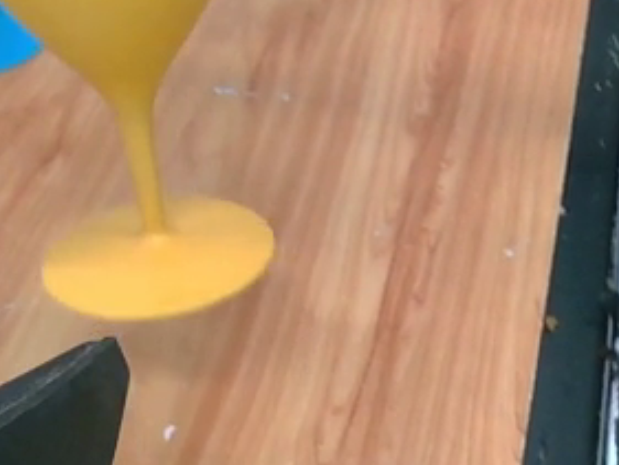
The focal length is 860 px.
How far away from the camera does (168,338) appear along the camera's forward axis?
0.368 meters

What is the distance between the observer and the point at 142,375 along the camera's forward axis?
358mm

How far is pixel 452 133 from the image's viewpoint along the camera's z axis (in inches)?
16.73

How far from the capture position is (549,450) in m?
0.325

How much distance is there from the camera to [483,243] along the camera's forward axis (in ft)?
1.257

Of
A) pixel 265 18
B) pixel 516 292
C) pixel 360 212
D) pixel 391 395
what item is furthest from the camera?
pixel 265 18

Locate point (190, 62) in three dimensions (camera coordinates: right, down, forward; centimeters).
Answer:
(-6.3, -9.1, 47.3)

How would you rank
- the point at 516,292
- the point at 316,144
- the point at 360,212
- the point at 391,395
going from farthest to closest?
the point at 316,144 → the point at 360,212 → the point at 516,292 → the point at 391,395

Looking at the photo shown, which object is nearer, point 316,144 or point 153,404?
point 153,404

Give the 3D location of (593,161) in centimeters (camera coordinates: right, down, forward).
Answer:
(13.8, -3.4, 41.1)

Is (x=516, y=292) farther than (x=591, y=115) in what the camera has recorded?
No

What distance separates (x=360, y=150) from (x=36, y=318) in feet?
0.550

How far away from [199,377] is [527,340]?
0.136 metres

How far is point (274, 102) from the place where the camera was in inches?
17.65

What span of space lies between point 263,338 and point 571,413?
0.427ft

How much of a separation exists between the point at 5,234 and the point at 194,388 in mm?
127

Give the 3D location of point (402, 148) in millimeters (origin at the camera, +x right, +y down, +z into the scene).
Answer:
(46, -41, 421)

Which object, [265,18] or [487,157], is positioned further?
[265,18]

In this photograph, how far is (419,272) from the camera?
1.236 feet

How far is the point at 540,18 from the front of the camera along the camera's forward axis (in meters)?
0.472

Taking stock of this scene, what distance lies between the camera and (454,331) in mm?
357

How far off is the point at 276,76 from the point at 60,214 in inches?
5.20
